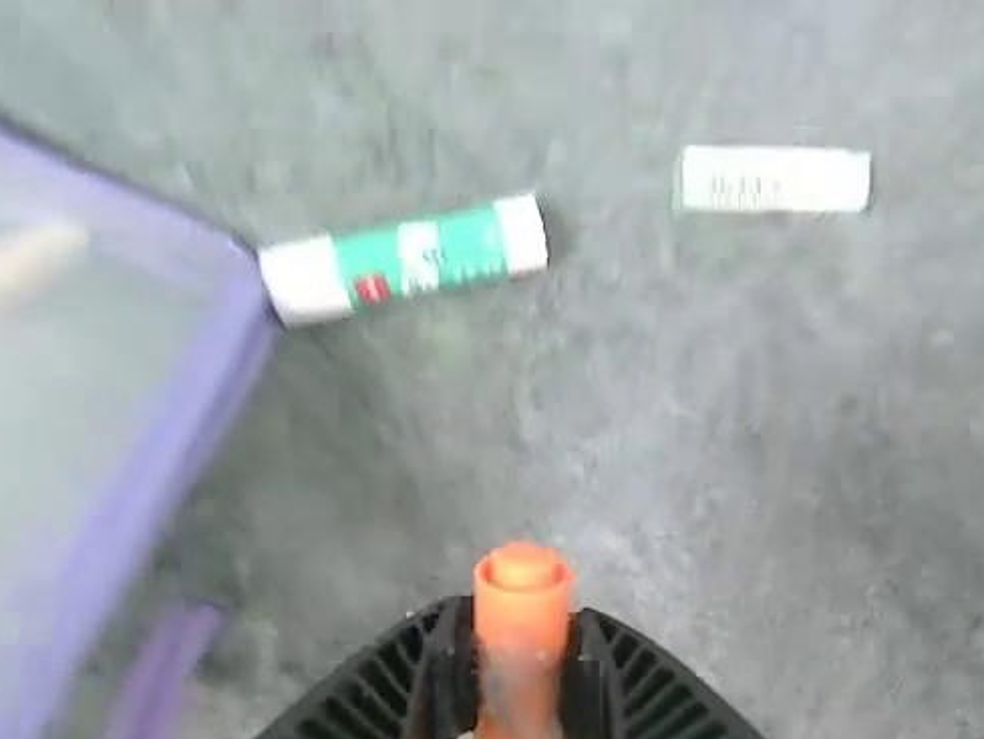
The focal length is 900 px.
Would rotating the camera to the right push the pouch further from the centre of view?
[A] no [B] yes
[B]
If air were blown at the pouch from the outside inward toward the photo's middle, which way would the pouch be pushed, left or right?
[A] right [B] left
[A]
